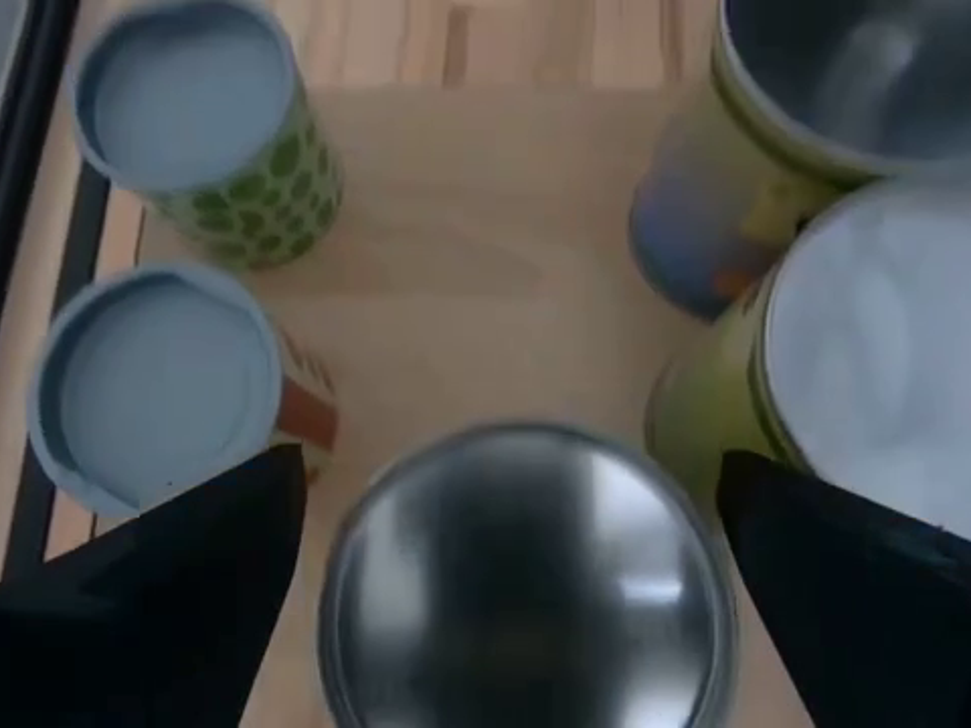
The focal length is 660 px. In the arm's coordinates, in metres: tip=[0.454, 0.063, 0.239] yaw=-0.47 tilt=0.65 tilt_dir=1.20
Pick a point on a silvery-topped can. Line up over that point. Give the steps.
Silvery-topped can: at (856, 92)
Going straight down, the gripper lands at: (526, 524)
Offset right in the image: about 0.065 m
Offset up in the image: about 0.073 m
Image right, in the arm's axes = (cos(yaw), sin(yaw)) = (cos(-0.47), sin(-0.47)) = (0.892, -0.453)
Image up, in the arm's axes = (-sin(yaw), cos(yaw)) = (0.453, 0.892)
Move = offset right * image right + offset up * image up = 0.065 * (0.892, -0.453) + 0.073 * (0.453, 0.892) = (0.091, 0.036) m
New position = tip + move = (0.454, 0.063) + (0.091, 0.036) = (0.545, 0.099) m
Length of the move = sqrt(0.091^2 + 0.036^2) = 0.098 m
Lined up before moving (within 0.02 m)? 0.098 >= 0.02, so no
